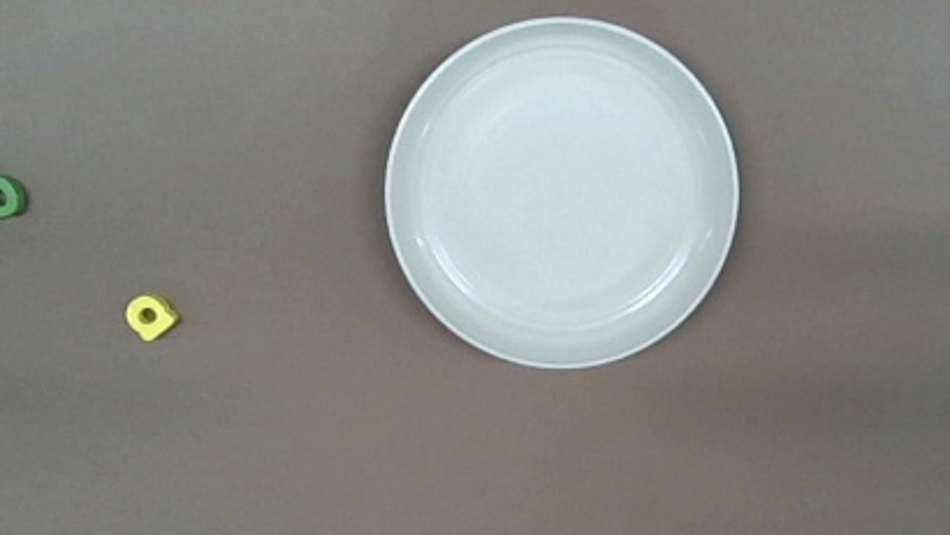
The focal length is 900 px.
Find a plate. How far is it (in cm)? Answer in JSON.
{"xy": [564, 160], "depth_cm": 51.6}
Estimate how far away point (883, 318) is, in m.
0.550
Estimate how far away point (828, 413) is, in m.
0.568
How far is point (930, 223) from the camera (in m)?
0.533
